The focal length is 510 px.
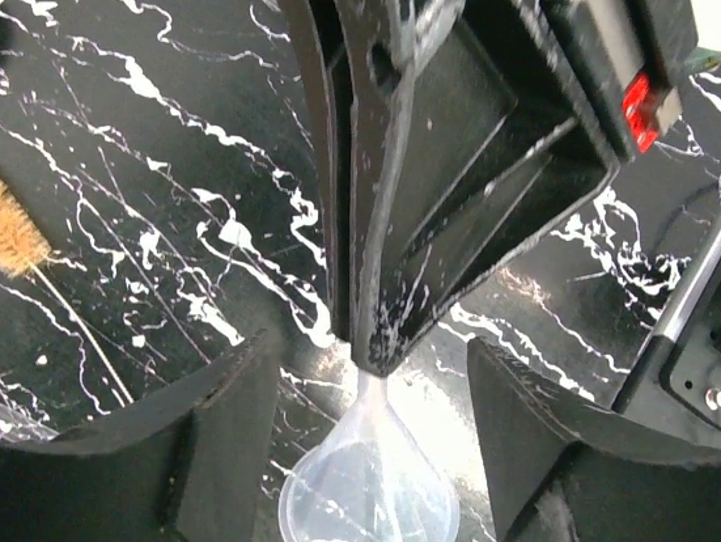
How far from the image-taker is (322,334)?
0.300 metres

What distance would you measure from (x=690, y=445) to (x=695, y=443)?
315 mm

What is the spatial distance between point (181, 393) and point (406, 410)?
220 mm

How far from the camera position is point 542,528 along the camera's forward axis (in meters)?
0.079

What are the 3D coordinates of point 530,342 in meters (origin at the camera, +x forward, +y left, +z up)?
(0.320, -0.108, -0.046)

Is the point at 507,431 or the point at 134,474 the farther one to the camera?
the point at 507,431

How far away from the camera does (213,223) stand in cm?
30.2

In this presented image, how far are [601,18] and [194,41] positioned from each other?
289mm

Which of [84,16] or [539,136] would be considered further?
[84,16]

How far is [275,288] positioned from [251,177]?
69 mm

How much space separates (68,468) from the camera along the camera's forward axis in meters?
0.046

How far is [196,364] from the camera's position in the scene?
28.6cm

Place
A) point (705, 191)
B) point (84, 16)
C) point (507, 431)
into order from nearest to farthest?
1. point (507, 431)
2. point (84, 16)
3. point (705, 191)

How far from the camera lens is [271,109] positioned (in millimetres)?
321

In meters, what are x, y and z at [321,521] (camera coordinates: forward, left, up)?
(0.186, 0.014, -0.092)

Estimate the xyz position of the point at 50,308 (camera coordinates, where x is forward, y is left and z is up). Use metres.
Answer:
(0.280, 0.167, -0.020)

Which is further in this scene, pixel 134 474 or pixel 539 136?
pixel 539 136

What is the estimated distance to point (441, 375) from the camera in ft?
1.006

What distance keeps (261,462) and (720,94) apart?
1.439ft

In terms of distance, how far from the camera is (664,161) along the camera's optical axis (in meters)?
0.362

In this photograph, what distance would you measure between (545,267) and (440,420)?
12.1 centimetres

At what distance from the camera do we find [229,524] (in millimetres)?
95

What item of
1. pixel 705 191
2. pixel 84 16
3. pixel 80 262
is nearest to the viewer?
pixel 80 262
